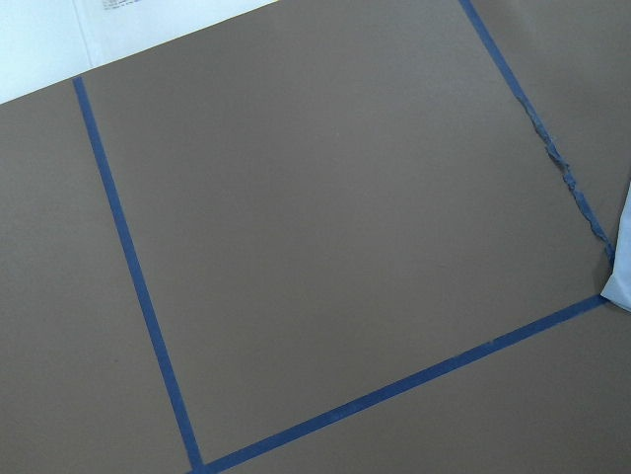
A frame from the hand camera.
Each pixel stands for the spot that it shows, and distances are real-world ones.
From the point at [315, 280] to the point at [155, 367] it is 159 millimetres.
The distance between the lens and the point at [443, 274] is 411 millimetres.
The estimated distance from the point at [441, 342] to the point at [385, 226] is 113 millimetres.
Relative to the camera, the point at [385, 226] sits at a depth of 422 millimetres.
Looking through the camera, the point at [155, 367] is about 399 millimetres away.
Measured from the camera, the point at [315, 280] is 413 millimetres away.
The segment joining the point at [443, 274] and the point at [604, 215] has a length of 160 millimetres.
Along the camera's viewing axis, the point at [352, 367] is 395 millimetres out.
